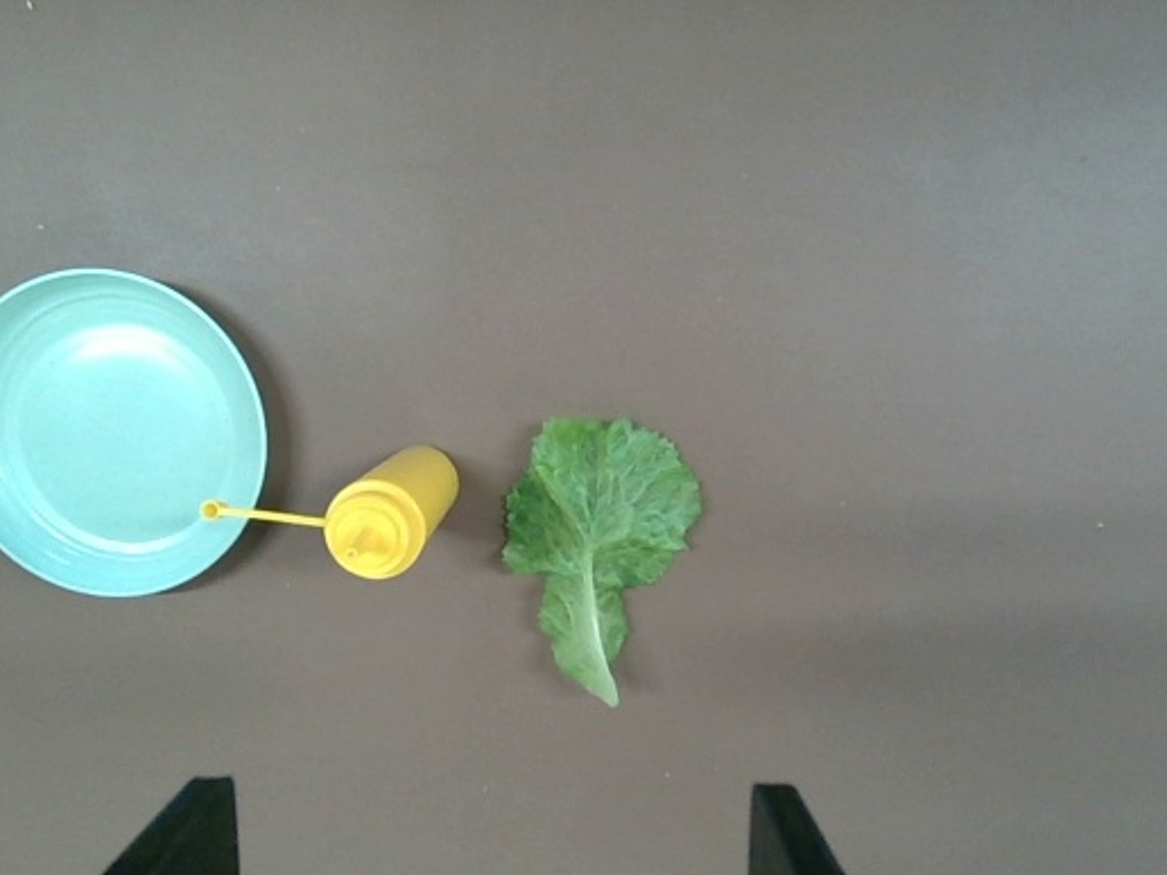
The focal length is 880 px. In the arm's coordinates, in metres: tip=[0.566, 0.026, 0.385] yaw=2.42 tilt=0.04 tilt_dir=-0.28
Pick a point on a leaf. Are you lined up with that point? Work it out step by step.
Leaf: at (602, 509)
Going straight down, the gripper lands at: (558, 503)
Offset right in the image ≈ 0.027 m
Offset up in the image ≈ -0.005 m
Image right, in the arm's axes = (cos(yaw), sin(yaw)) = (cos(2.42), sin(2.42)) = (-0.751, 0.661)
Image up, in the arm's axes = (-sin(yaw), cos(yaw)) = (-0.661, -0.751)
Move = offset right × image right + offset up × image up = 0.027 × (-0.751, 0.661) + (-0.005) × (-0.661, -0.751) = (-0.017, 0.022) m
Target = tip + move = (0.566, 0.026) + (-0.017, 0.022) = (0.549, 0.048) m
Length of the move = √((-0.017)² + 0.022²) = 0.028 m
Lined up (within 0.02 m)? 0.028 ≥ 0.02, so no
